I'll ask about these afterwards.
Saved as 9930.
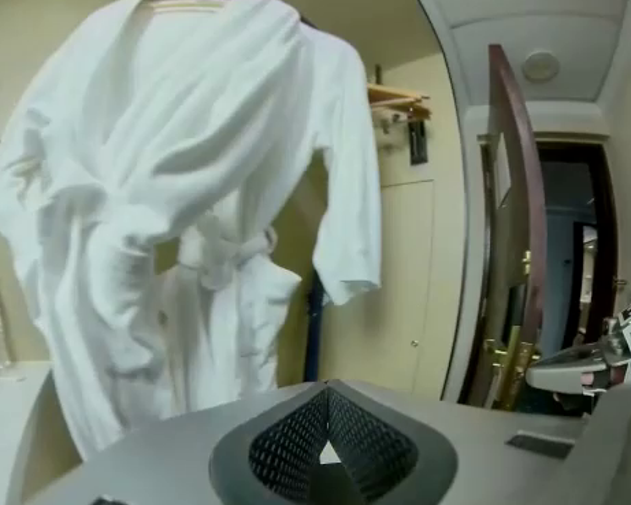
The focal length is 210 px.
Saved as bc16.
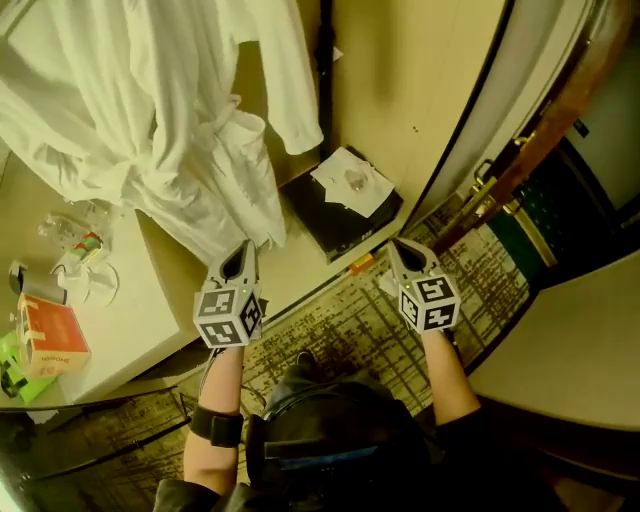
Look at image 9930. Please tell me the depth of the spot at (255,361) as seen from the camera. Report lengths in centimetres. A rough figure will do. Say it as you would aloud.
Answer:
Thirty-three centimetres.
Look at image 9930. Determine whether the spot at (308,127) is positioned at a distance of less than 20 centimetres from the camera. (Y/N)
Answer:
N.
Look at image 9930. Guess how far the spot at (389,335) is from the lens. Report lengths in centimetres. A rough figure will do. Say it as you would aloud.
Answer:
Sixty-six centimetres.
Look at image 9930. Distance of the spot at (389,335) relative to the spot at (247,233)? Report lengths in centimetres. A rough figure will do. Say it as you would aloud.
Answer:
Fifty-nine centimetres.
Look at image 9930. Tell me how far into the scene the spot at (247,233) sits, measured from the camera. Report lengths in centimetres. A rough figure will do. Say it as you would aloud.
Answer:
Thirty-two centimetres.
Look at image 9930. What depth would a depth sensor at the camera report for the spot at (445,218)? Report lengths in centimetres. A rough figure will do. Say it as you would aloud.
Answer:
Fifty-seven centimetres.
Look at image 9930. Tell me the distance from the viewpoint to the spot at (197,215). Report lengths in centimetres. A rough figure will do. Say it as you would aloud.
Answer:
Twenty centimetres.
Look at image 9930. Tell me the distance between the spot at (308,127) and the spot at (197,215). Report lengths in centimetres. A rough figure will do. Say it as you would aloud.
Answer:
Twenty-four centimetres.
